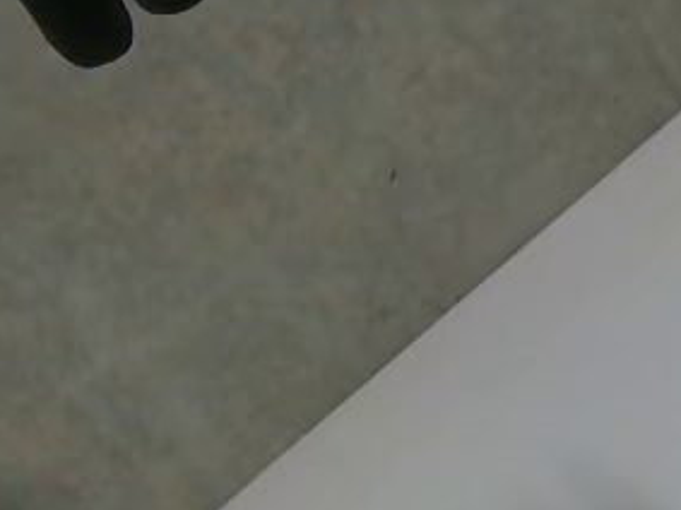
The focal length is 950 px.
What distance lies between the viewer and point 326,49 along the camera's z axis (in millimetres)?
634

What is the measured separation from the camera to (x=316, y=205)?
65.0 cm

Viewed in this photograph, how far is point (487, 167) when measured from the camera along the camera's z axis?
2.167ft

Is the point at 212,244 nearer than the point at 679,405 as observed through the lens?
No

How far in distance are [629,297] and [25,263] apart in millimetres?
383

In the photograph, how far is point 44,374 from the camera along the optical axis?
25.50 inches

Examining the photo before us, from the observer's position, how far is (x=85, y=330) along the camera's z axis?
646 millimetres

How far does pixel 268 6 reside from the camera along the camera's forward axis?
62.5 centimetres

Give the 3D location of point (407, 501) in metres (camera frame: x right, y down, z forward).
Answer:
(0.035, 0.126, 0.478)

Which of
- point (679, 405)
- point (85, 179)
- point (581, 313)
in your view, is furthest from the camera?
point (85, 179)

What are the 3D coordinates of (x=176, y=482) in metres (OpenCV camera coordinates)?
(-0.112, 0.159, 0.671)

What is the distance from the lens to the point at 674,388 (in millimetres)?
391

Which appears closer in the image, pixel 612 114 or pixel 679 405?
pixel 679 405

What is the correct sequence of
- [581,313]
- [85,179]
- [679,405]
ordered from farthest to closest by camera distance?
[85,179], [581,313], [679,405]

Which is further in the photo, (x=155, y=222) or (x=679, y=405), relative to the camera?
(x=155, y=222)

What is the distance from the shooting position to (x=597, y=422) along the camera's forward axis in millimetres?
412

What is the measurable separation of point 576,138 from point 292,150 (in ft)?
0.659

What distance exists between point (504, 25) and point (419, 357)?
9.23 inches

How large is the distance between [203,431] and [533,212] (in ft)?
0.912

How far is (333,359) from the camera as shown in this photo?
2.197 ft

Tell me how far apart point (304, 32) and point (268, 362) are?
0.734 feet

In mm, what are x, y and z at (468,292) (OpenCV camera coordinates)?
(92, 27, 671)

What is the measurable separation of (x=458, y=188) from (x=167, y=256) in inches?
7.95
